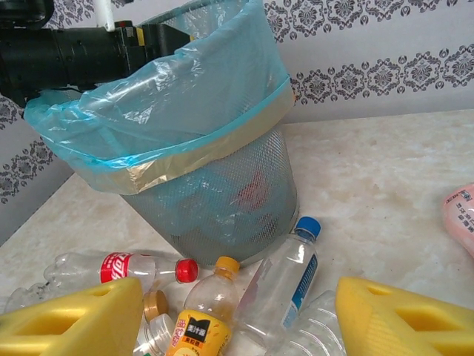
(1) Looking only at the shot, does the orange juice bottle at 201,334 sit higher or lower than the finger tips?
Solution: In the shot, the orange juice bottle at 201,334 appears lower than the finger tips.
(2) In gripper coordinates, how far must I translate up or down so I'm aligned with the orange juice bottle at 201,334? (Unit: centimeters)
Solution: In the gripper's frame, the vertical correction needed to align with the orange juice bottle at 201,334 is 19 centimeters down.
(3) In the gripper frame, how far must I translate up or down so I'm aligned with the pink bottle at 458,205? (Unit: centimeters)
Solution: For the arm to point straight at the pink bottle at 458,205, its up/down shift in the gripper frame is 9 centimeters down.
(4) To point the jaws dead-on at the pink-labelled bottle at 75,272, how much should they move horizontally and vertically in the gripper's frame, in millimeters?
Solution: Go 241 millimeters to the left and 237 millimeters down.
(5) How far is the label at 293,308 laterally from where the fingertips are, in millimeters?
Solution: Should be 60 millimeters to the right.
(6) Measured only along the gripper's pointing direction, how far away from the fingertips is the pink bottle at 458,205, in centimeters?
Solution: The pink bottle at 458,205 is 20 centimeters ahead.
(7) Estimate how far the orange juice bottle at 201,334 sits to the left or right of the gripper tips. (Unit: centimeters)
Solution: Approximately 4 centimeters to the left.
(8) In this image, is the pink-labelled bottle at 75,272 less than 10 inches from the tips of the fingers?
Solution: nope
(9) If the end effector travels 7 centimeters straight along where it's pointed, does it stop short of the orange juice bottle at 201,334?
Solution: yep
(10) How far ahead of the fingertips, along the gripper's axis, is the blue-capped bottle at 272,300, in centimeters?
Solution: 16 centimeters forward.
